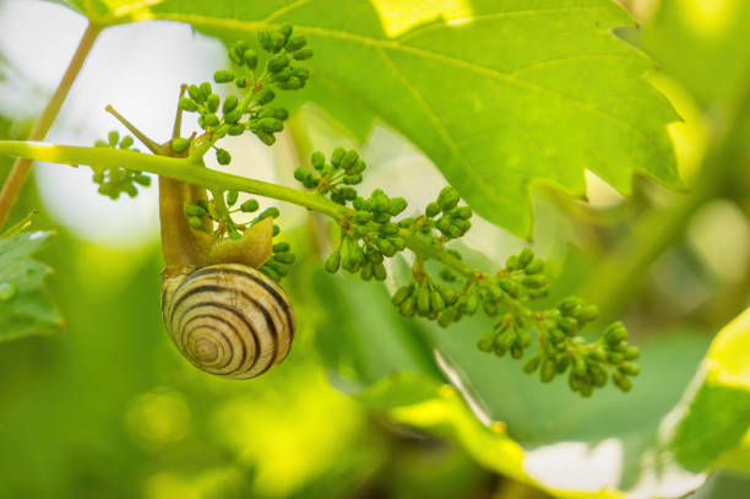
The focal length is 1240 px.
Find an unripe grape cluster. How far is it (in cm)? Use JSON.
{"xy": [385, 231], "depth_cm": 17.4}
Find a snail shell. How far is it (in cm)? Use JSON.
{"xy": [227, 318], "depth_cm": 18.6}
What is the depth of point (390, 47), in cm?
20.4
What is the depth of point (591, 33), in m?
0.196
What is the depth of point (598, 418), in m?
0.245
